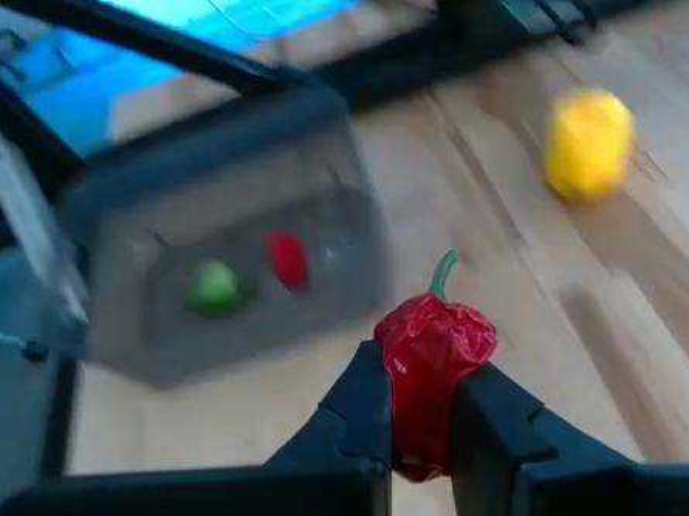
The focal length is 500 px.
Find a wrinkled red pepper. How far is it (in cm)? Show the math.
Pixel: (429, 360)
Edges: (391, 373), (492, 355)
Size in pixels = sqrt((492 - 391)^2 + (373 - 355)^2) = 103 px
True size: about 1.9 cm
Depth = focal length * true size / size in pixels = 500 * 1.9 / 103 = 9.2 cm
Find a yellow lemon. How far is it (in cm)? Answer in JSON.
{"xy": [589, 143], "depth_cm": 29.5}
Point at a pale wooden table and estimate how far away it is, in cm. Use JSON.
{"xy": [682, 341], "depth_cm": 26.0}
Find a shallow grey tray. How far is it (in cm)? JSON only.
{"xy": [211, 202], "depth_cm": 40.9}
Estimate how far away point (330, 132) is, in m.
0.325
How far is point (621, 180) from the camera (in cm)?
32.5
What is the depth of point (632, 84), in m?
0.369
